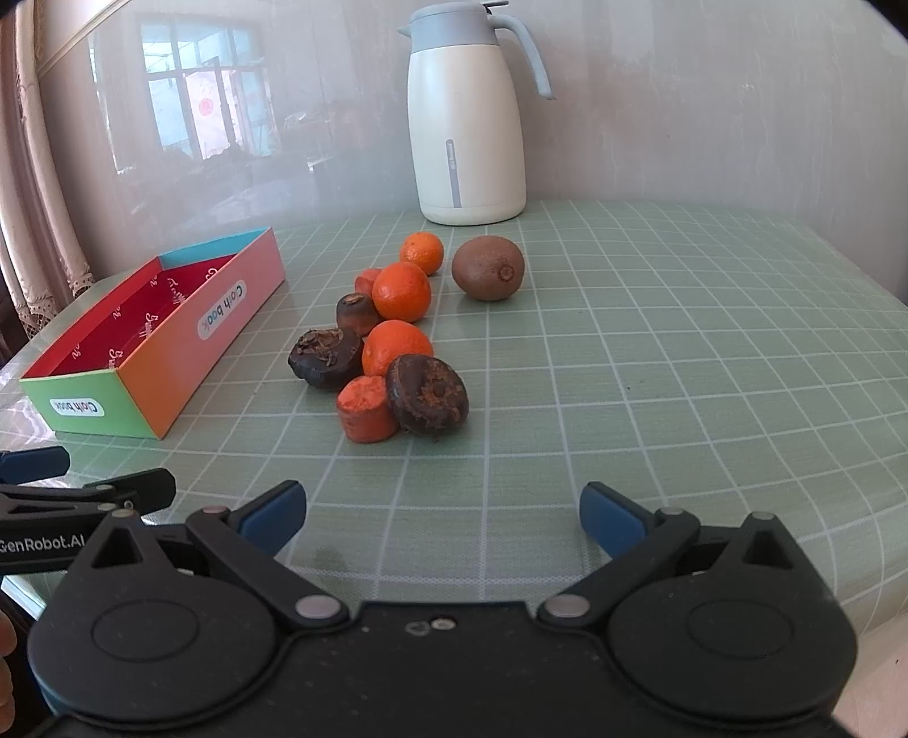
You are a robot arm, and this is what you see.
the grey lid z distance from camera (millimetres): 314
the kiwi depth value (millimetres): 272
required jaw opening for the kiwi (millimetres): 52
